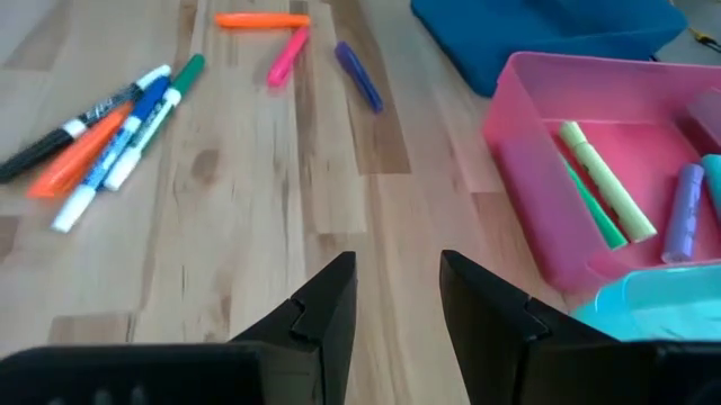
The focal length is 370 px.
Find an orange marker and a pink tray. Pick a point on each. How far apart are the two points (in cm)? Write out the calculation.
Orange marker: pixel (63, 174), depth ~ 22.4 cm
Pink tray: pixel (626, 97), depth ~ 34.7 cm
Offset in the image plane ~ 44.6 cm
Depth offset = 34.7 - 22.4 = 12.3 cm
Total distance = sqrt(offset in the image plane**2 + depth offset**2) = sqrt(44.6**2 + 12.3**2) = 46.3 cm
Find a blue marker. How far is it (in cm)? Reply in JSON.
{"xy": [79, 201], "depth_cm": 21.8}
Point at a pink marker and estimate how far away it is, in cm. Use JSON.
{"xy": [278, 73], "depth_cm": 30.9}
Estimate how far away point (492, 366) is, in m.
0.071
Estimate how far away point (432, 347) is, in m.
0.220
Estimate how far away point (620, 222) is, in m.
0.293
